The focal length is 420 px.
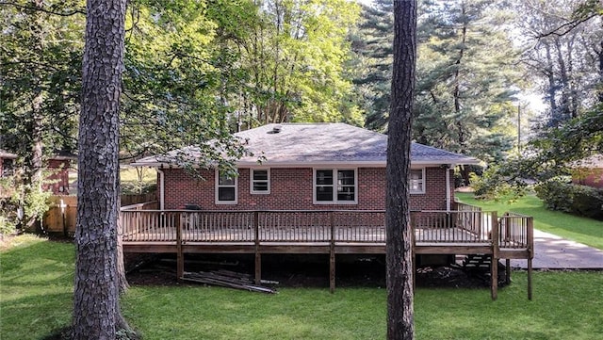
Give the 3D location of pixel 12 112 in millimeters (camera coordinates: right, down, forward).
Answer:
(-5223, -1039, 7523)

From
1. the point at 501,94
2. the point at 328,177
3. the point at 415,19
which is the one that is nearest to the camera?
the point at 415,19

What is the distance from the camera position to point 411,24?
540 centimetres

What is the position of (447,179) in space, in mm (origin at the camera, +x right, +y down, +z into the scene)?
(4817, 312, 13766)

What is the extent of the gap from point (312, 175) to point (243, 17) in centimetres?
556

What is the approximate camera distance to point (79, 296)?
202 inches

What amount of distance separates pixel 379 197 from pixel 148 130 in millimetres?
7709

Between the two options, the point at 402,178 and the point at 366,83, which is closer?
the point at 402,178

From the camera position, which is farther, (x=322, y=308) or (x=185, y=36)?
(x=185, y=36)

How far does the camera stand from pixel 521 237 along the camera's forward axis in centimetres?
1052

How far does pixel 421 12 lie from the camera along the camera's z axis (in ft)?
100

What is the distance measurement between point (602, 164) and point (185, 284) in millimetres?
25088

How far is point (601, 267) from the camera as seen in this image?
499 inches

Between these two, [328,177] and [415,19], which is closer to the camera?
[415,19]

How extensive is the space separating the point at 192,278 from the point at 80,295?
6.23m

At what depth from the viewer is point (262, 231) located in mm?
12344

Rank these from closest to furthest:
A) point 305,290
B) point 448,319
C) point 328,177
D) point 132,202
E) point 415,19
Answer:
1. point 415,19
2. point 448,319
3. point 305,290
4. point 328,177
5. point 132,202

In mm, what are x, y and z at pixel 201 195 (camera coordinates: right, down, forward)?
(-3396, 861, 14078)

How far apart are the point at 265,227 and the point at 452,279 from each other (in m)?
5.49

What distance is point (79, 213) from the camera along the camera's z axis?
496 cm

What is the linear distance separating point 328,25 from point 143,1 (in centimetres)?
1776

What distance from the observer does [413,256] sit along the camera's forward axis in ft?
34.7

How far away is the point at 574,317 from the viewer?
29.4 ft
